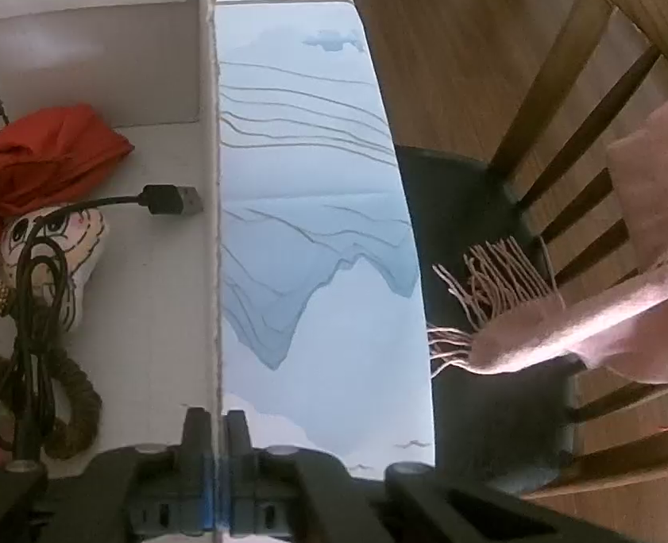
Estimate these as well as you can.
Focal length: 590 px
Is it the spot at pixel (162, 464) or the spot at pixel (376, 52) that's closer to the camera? The spot at pixel (162, 464)
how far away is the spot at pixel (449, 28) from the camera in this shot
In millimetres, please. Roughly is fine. 1451 millimeters
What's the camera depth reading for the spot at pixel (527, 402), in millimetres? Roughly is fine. 571 millimeters
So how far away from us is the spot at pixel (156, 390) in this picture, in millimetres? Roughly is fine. 215 millimeters
